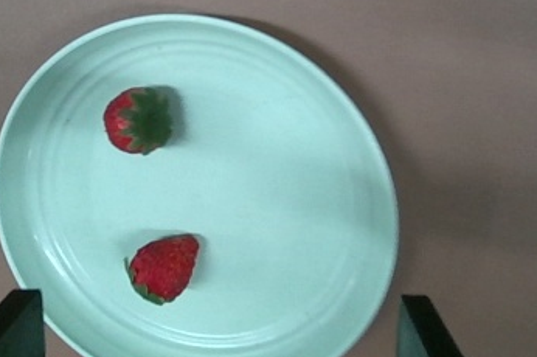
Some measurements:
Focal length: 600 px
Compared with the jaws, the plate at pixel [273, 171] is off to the right.
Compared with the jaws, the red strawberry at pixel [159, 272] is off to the left.
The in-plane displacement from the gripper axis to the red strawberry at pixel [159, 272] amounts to 3.8 centimetres left and 3.1 centimetres down.
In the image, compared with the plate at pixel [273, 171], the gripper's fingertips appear lower.
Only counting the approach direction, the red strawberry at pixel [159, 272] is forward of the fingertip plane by 12.3 centimetres.
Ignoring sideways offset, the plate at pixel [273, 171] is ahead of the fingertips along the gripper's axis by 13.0 centimetres.
